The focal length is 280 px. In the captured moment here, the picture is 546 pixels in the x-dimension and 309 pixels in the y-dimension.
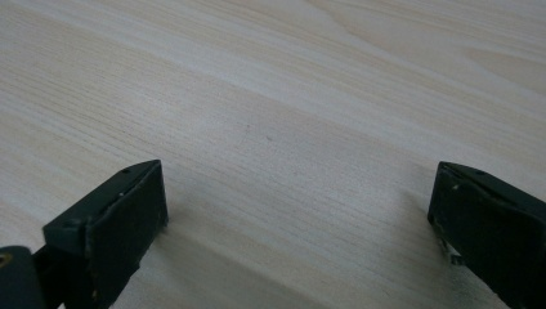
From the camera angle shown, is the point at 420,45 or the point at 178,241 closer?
the point at 178,241

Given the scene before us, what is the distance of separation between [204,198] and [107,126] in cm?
5.4

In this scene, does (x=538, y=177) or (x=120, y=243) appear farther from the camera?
(x=538, y=177)

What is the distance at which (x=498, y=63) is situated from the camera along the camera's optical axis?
0.132 meters

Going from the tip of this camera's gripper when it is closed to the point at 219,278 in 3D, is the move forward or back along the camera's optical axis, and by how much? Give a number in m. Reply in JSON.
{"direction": "back", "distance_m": 0.021}

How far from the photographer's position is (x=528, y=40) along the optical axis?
13.9 centimetres

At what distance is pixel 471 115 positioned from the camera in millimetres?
120

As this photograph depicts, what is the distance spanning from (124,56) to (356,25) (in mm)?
116

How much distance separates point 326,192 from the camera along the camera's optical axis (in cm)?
10.4

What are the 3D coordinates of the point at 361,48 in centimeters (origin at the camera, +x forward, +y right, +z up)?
(13.6, 4.3, 5.2)

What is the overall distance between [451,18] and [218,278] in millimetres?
167

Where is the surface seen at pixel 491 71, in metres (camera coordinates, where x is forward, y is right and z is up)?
(0.130, 0.103, 0.039)

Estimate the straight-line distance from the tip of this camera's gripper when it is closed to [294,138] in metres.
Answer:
0.013

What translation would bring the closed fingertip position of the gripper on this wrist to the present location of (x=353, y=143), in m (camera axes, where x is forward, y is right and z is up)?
(0.001, 0.024, 0.011)

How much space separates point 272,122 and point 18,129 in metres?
0.106

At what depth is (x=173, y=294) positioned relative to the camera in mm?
89

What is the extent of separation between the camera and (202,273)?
92mm

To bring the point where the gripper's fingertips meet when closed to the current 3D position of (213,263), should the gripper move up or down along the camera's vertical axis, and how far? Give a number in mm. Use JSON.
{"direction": "down", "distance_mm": 30}

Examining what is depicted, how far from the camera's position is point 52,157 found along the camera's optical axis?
11.0 cm

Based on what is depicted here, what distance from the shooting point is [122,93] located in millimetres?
124

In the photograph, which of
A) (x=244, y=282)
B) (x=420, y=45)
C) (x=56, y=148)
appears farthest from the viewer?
(x=420, y=45)

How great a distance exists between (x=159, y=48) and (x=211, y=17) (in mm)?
32

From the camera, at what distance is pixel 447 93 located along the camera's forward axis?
0.125 m

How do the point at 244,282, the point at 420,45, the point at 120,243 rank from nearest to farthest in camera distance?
1. the point at 120,243
2. the point at 244,282
3. the point at 420,45

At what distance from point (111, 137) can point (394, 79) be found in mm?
126

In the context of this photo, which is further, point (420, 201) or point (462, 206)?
point (420, 201)

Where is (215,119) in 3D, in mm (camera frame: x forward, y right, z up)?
(118, -24, 15)
